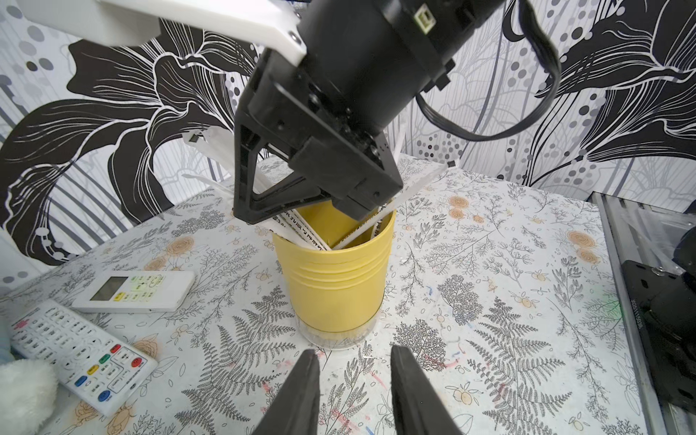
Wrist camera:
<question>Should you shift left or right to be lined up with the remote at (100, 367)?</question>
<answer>Left.</answer>
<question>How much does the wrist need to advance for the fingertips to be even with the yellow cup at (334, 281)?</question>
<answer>9.3 cm.</answer>
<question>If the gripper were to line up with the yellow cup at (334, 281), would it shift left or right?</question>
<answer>Left.</answer>
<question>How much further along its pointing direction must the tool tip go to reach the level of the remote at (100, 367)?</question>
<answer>9.5 cm.</answer>
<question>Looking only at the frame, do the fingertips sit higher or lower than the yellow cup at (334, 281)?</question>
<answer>Lower.</answer>
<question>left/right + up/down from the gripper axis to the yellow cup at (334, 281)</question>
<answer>Left 1.4 cm; down 4.4 cm.</answer>
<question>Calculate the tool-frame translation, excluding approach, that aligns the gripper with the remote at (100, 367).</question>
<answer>Left 25.5 cm; down 14.9 cm.</answer>
